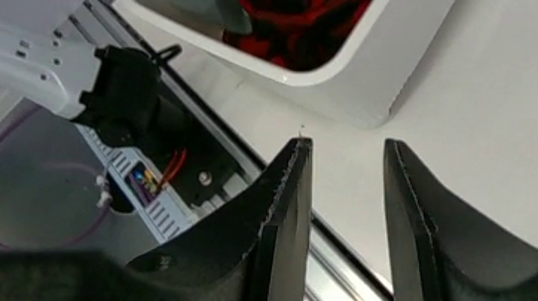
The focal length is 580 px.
What is the separation between the fingertips and the container seen at (354, 89) in centimeters? Round it. 33
